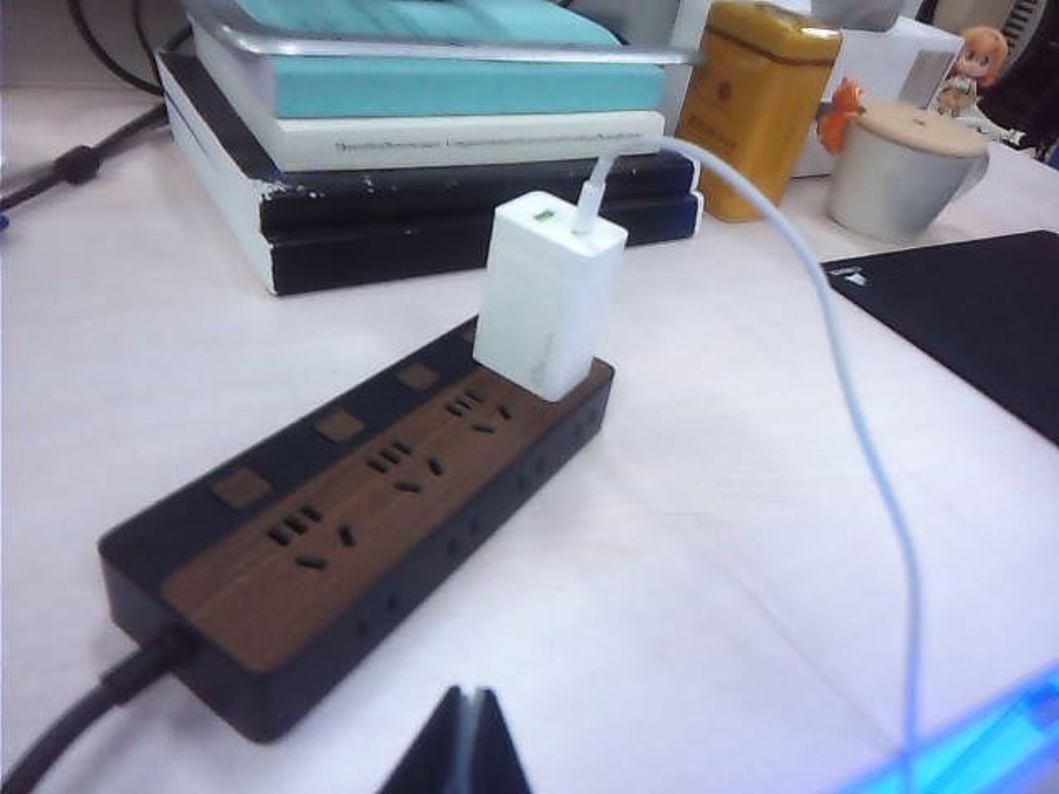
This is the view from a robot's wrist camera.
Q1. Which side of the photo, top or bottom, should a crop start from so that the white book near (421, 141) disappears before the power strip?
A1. Top

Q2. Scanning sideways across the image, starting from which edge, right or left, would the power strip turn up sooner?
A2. Left

